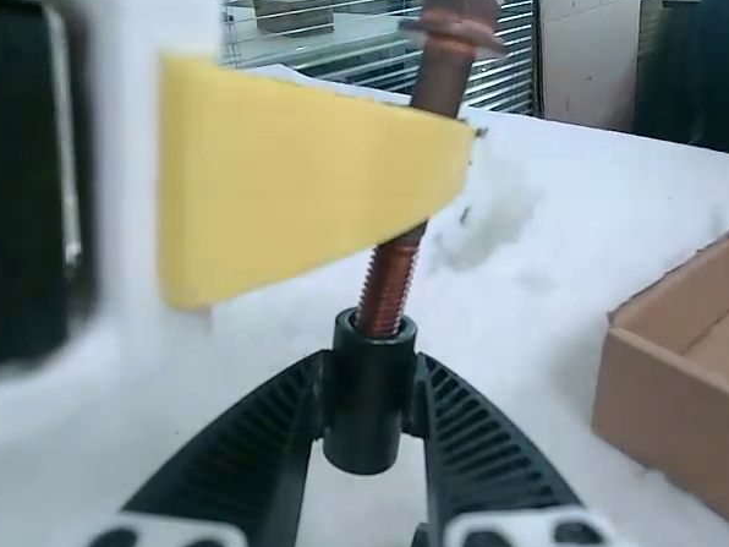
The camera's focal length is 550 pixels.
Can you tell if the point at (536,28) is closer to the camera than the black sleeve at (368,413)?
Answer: no
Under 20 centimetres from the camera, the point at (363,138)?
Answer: yes
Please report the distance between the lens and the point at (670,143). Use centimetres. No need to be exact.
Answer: 38 centimetres
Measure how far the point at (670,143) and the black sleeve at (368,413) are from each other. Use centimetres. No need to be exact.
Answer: 36 centimetres
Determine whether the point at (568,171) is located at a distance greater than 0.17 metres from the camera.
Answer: yes
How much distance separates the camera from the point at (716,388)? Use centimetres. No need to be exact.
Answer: 13 centimetres
